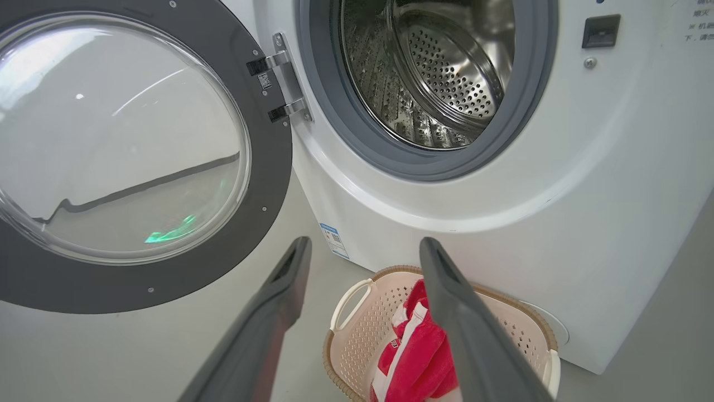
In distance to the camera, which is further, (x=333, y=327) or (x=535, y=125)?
(x=333, y=327)

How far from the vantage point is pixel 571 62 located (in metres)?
0.22

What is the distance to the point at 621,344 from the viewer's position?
319mm

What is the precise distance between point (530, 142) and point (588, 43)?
98 millimetres

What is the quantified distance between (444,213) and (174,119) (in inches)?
16.81

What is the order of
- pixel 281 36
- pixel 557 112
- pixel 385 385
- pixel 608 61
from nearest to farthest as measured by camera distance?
1. pixel 608 61
2. pixel 557 112
3. pixel 385 385
4. pixel 281 36

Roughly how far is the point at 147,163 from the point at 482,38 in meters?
0.62

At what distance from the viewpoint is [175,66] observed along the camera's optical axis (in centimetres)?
37.6

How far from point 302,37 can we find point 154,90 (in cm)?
22.3

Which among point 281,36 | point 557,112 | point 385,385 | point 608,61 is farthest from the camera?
point 281,36

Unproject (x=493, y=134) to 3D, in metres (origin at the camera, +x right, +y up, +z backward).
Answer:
(0.153, 0.072, -0.298)

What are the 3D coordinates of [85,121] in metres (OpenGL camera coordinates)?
(-0.351, 0.103, -0.342)

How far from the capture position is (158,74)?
36.9 centimetres

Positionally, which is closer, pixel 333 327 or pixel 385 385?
pixel 385 385

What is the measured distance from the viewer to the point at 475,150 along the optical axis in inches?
12.69

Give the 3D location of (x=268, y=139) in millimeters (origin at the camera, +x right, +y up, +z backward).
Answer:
(-149, 105, -476)

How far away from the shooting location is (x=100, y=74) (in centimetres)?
33.4

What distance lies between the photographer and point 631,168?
21.8 centimetres

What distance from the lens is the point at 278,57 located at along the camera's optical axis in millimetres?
439

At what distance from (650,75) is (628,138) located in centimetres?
4.9

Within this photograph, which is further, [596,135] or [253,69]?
[253,69]

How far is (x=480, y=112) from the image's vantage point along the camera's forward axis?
1.997ft

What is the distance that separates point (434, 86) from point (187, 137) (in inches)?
20.46
